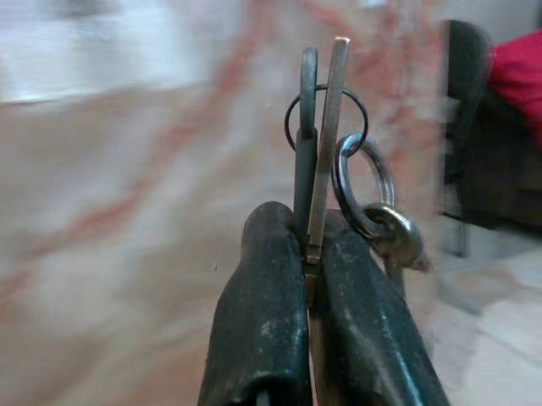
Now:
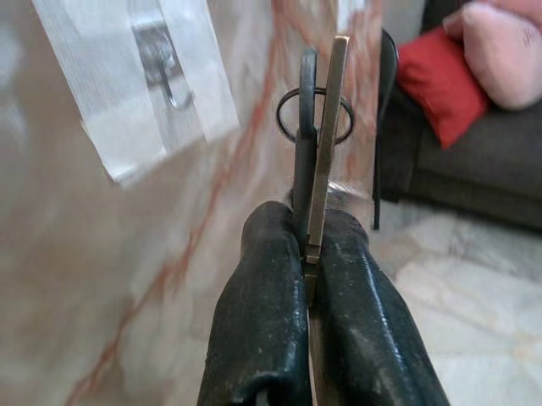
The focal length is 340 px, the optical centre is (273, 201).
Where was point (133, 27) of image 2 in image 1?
out of view
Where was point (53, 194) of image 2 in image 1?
out of view
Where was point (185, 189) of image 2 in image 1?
[120, 133]
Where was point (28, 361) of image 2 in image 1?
out of view
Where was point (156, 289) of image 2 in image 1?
[78, 232]
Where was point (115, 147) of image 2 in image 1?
[18, 71]
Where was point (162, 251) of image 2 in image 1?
[87, 193]
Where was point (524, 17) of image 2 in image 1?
out of view
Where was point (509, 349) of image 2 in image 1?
out of view
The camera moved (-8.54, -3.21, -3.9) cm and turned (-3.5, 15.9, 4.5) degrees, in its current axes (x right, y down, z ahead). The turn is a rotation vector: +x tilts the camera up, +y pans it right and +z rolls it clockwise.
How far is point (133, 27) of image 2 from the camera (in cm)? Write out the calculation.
Same point in image 1: out of view, so can't triangulate
Estimated depth ≈ 14.5 cm
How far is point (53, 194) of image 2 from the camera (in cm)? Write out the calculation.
Same point in image 1: out of view, so can't triangulate
Estimated depth ≈ 12.8 cm
